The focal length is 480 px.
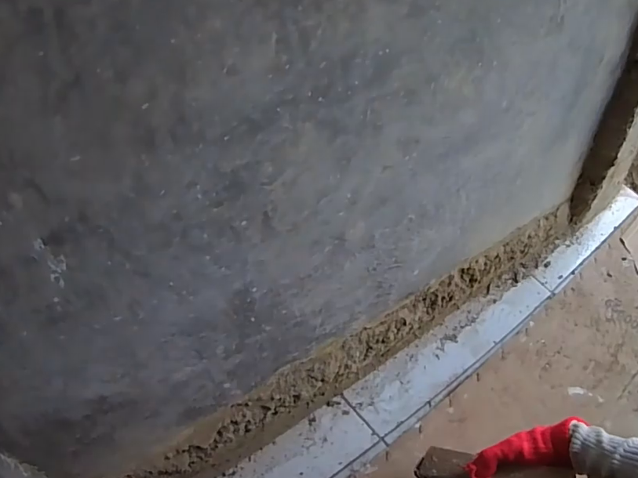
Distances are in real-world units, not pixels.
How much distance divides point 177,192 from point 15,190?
119mm

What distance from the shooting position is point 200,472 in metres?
0.593

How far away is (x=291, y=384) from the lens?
2.032ft

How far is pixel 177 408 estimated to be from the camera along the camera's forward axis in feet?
1.680

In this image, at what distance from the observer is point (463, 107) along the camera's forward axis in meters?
0.455

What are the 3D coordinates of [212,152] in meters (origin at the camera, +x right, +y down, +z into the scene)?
(-0.075, -0.059, 0.329)

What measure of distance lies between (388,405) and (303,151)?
17.08 inches

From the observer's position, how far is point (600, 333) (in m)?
0.703

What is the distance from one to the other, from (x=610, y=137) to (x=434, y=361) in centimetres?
49.4

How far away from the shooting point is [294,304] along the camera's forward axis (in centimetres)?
52.2

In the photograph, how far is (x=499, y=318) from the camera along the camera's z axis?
745mm

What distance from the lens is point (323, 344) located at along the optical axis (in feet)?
2.050

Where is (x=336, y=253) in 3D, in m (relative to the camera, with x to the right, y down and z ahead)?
(0.018, 0.015, 0.503)

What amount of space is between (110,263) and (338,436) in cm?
43.7

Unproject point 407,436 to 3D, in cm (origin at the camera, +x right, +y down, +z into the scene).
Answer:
(11.5, 27.8, 62.8)

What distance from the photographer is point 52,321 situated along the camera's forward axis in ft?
1.069
